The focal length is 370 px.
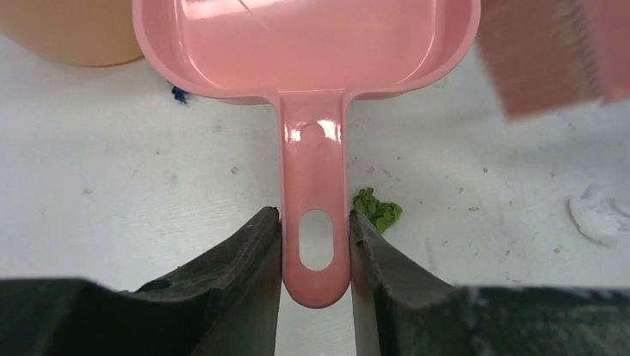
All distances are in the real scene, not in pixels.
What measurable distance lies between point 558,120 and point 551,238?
13.5 centimetres

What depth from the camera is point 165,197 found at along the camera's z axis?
358 millimetres

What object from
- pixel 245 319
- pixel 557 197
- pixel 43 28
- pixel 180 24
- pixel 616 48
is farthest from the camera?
pixel 557 197

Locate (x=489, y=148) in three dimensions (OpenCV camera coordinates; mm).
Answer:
(188, -32, 393)

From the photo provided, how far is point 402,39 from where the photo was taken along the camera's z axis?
6.20 inches

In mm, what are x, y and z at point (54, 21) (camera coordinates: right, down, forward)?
(-204, -122, 294)

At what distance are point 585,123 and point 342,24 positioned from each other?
1.277 feet

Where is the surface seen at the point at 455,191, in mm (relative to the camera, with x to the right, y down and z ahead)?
(146, 14, 379)

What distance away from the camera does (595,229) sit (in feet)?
1.212

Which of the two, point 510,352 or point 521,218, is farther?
point 521,218

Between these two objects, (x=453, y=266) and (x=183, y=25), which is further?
(x=453, y=266)

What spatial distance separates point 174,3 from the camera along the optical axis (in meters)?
0.156

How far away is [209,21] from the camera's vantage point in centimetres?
15.7

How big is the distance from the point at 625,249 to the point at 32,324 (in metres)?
0.498

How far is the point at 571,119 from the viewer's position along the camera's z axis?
408 mm

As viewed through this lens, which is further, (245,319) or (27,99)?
(27,99)

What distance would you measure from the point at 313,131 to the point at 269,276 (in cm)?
5.7

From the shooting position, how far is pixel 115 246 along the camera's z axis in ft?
1.132

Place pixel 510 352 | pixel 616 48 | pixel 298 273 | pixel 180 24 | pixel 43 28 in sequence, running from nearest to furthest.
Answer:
pixel 510 352
pixel 298 273
pixel 180 24
pixel 616 48
pixel 43 28

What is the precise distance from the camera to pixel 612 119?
413mm

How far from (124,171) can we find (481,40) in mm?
327

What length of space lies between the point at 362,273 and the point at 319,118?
7.0 centimetres

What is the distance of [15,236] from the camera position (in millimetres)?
341
